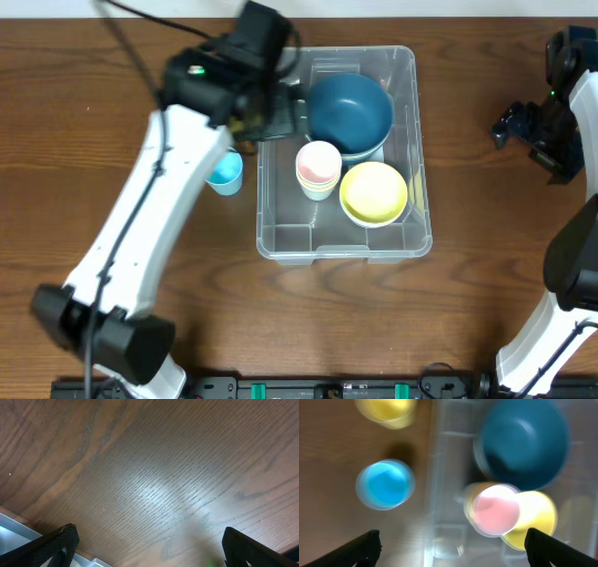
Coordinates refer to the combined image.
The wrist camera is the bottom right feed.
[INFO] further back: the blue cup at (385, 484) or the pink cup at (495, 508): The blue cup
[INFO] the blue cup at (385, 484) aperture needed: 7.8 cm
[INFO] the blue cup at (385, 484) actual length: 12.6 cm
